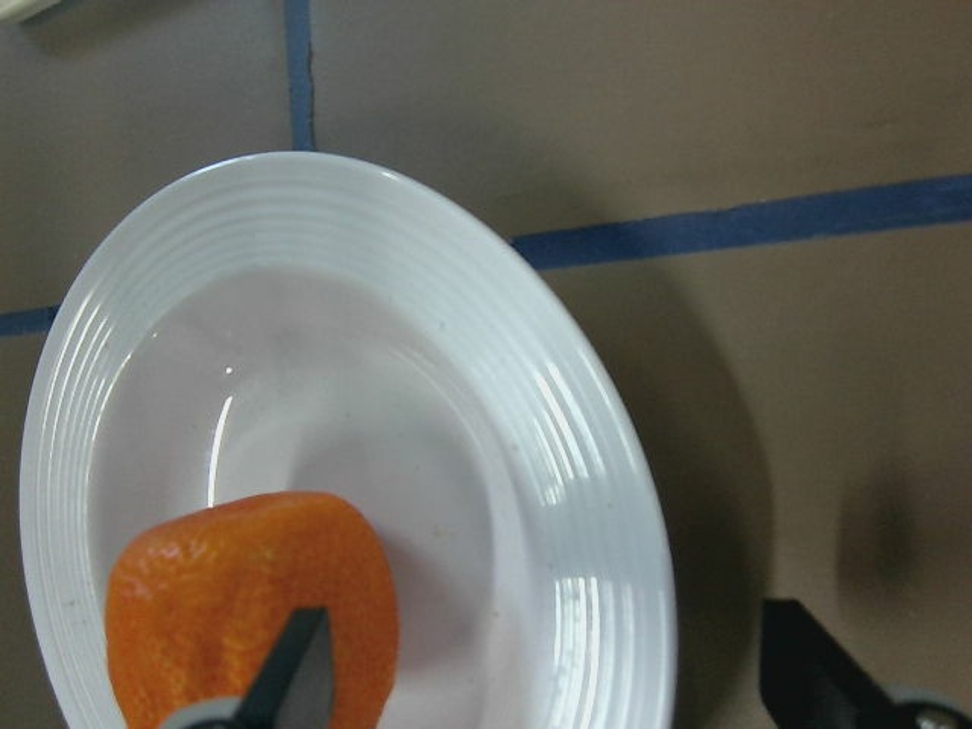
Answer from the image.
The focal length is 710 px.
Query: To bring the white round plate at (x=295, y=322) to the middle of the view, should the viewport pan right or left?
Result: left
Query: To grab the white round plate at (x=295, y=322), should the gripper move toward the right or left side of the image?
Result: left
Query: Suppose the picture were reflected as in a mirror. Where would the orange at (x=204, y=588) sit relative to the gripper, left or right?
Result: right
